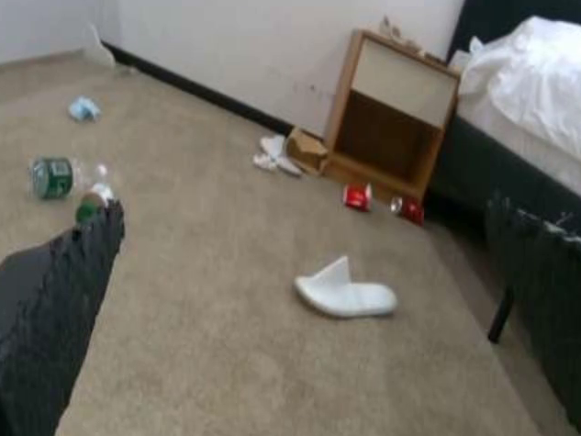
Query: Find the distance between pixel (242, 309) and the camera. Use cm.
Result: 84.1 centimeters.
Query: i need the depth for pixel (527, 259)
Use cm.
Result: 11.0 centimeters.
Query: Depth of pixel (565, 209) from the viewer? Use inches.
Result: 40.8 inches.
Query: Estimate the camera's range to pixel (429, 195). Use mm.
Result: 1831 millimeters.
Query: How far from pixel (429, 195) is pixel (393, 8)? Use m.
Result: 0.617 meters.
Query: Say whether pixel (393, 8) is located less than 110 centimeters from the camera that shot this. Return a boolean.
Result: False
